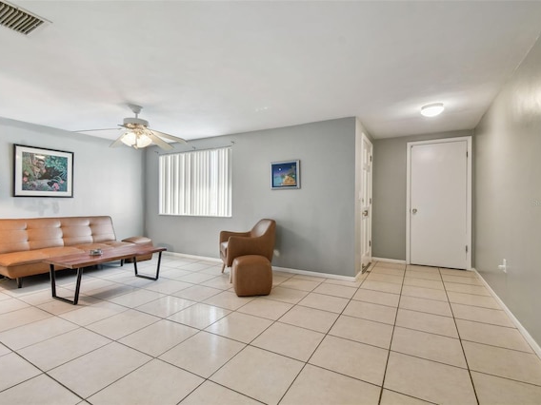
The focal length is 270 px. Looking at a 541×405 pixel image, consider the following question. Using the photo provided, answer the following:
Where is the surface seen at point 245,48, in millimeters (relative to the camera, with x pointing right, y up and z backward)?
(-210, 1266, -2230)

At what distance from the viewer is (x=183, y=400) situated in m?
1.55

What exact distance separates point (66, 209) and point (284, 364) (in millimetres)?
4857

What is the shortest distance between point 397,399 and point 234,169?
13.5ft

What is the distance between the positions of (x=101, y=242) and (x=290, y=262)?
339 centimetres

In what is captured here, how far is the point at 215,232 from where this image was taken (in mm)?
5242

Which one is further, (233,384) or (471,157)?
(471,157)

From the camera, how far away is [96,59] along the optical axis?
2.35 meters

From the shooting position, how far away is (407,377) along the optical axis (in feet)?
5.94

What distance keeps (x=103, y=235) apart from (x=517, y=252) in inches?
231

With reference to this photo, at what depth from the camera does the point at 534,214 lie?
7.17 feet

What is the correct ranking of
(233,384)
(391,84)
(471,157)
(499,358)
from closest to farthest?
(233,384) < (499,358) < (391,84) < (471,157)

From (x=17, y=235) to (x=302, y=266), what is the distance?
4326 millimetres

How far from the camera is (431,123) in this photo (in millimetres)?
4352

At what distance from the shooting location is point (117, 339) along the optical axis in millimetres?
2215

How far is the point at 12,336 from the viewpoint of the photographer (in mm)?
2236

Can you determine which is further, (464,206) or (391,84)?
(464,206)

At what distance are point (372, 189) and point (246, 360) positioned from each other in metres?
4.31

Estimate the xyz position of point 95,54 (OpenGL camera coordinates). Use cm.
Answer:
(-150, 127, -228)

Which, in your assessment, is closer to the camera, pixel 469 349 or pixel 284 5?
pixel 284 5

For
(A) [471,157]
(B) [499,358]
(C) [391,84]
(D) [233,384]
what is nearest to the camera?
(D) [233,384]

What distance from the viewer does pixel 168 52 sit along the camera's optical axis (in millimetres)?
2267

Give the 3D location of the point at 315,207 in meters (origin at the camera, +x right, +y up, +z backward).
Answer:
(0.70, -0.08, -4.27)
